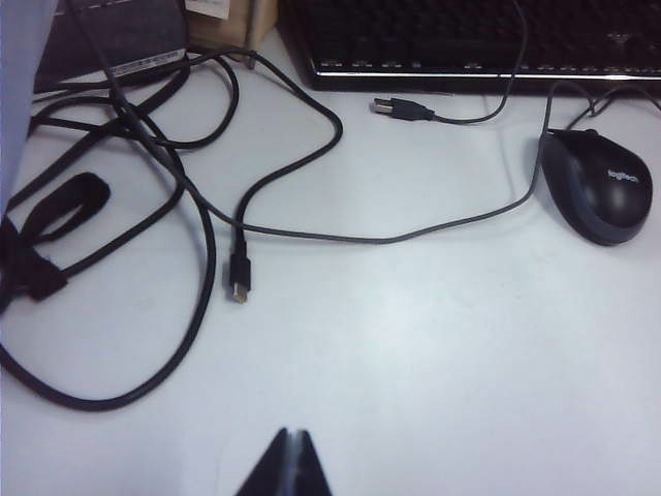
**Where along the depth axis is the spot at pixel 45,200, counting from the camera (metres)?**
Roughly 0.222 m

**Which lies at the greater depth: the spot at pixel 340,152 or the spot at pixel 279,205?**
The spot at pixel 340,152

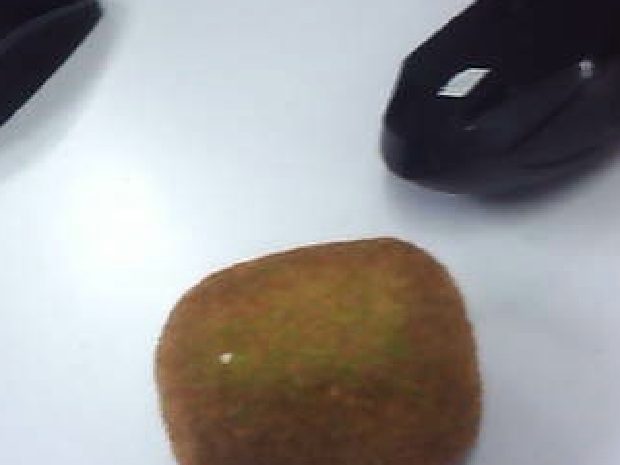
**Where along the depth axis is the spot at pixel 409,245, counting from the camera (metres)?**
Roughly 0.192 m

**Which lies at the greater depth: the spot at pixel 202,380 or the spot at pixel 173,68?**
The spot at pixel 173,68

